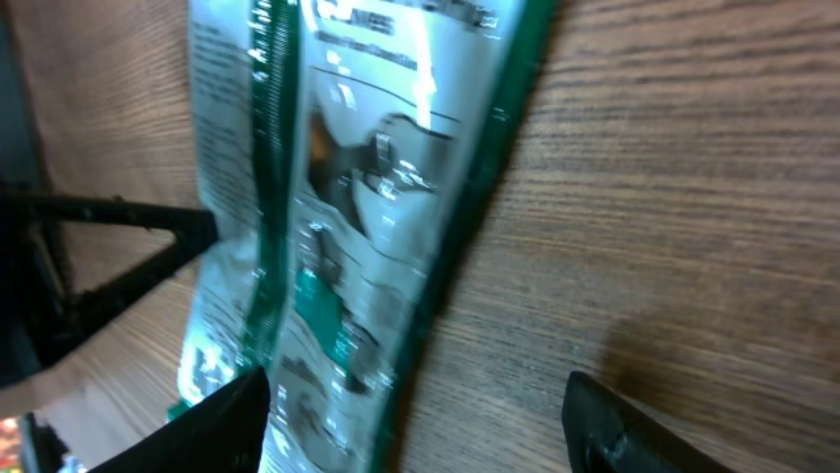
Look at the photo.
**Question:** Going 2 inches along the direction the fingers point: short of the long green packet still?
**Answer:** no

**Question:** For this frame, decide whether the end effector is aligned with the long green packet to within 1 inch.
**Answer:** no

